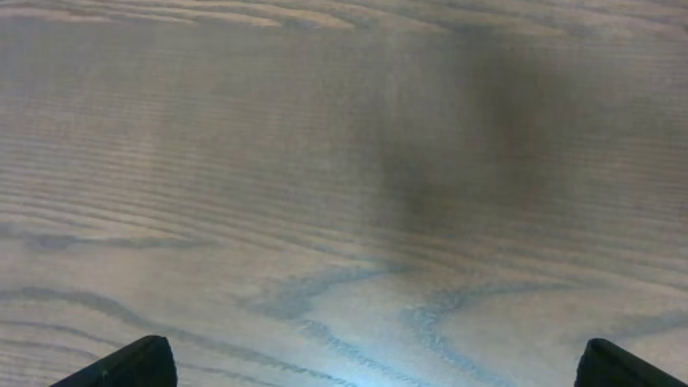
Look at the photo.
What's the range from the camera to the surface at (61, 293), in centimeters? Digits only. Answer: 34.0
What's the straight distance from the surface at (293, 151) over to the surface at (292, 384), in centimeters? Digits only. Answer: 16.4
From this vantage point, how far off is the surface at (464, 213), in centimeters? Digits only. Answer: 29.4
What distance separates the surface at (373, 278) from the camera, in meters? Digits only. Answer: 0.296
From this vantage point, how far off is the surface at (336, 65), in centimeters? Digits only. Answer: 34.2
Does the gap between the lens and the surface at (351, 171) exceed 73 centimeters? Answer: No.
